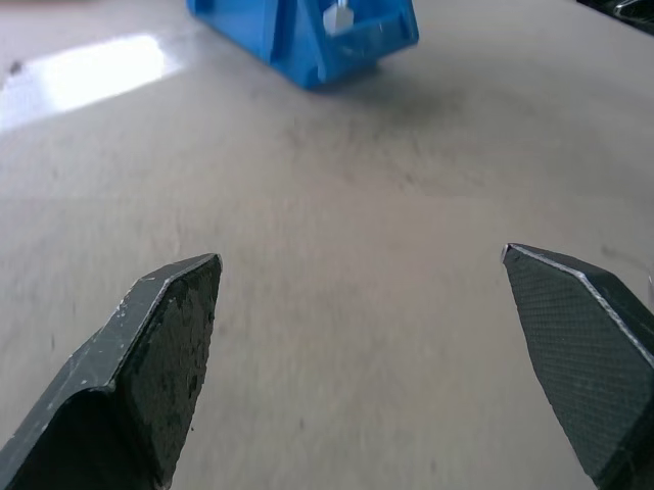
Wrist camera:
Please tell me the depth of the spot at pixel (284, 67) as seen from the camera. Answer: In camera coordinates, the spot at pixel (284, 67) has a depth of 28.7 cm.
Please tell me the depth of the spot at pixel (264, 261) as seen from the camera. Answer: In camera coordinates, the spot at pixel (264, 261) has a depth of 19.5 cm.
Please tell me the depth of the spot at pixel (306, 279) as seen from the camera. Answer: In camera coordinates, the spot at pixel (306, 279) has a depth of 19.3 cm.
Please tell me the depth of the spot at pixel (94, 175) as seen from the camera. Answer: In camera coordinates, the spot at pixel (94, 175) has a depth of 21.0 cm.
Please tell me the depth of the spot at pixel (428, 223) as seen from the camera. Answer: In camera coordinates, the spot at pixel (428, 223) has a depth of 23.8 cm.
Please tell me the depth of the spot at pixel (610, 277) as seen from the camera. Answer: In camera coordinates, the spot at pixel (610, 277) has a depth of 7.3 cm.
